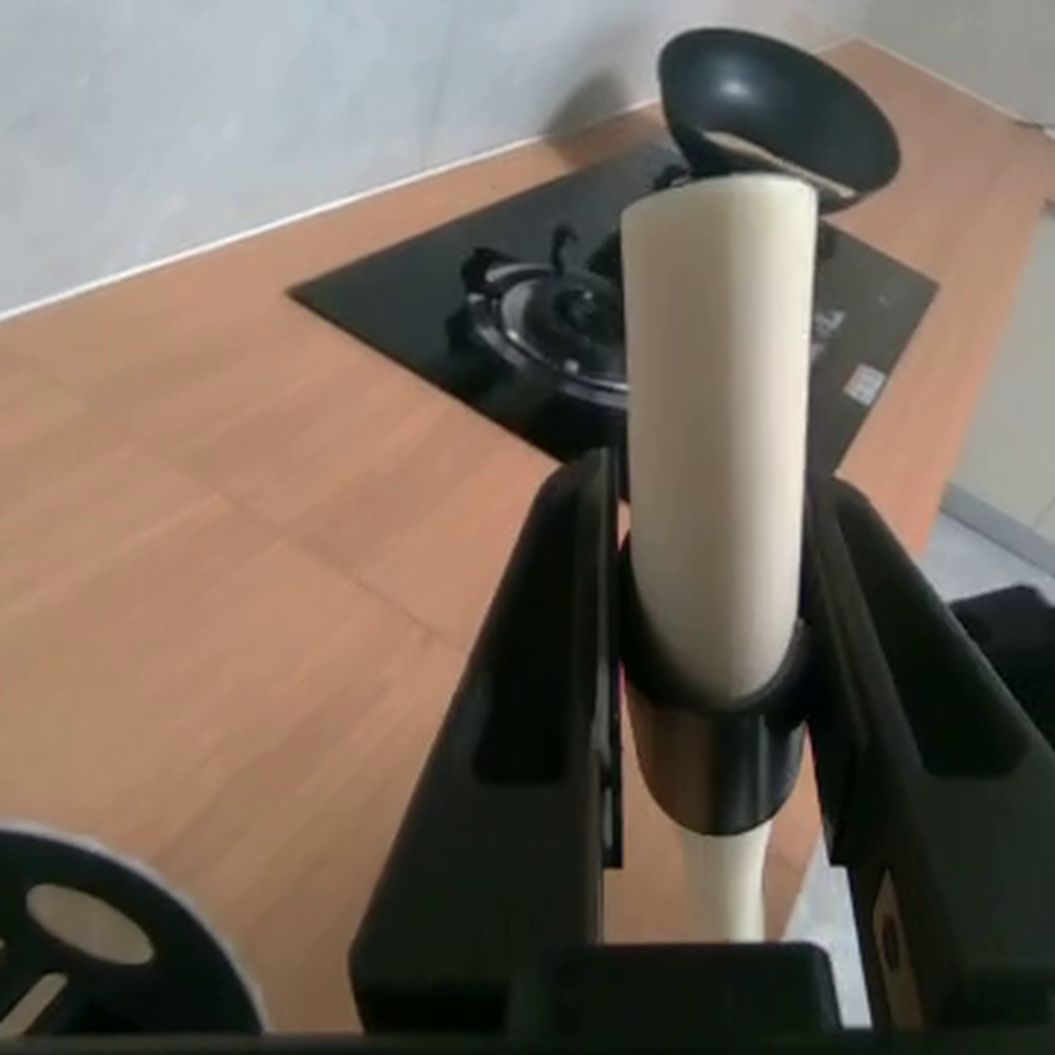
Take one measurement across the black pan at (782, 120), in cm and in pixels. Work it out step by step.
Actual size ≈ 27.4 cm
Edge pixels: (660, 86), (900, 153)
Size in the image = √((900 - 660)² + (153 - 86)²) = 249 px
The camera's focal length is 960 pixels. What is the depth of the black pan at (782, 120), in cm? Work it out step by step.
Distance = focal length · actual size / size in the image = 960 · 27.4 / 249 = 105.6 cm
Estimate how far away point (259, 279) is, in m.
0.673
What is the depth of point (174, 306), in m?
0.620
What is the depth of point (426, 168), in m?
0.877
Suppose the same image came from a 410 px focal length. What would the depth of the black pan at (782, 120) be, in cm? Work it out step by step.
Distance = focal length · actual size / size in the image = 410 · 27.4 / 249 = 45.1 cm
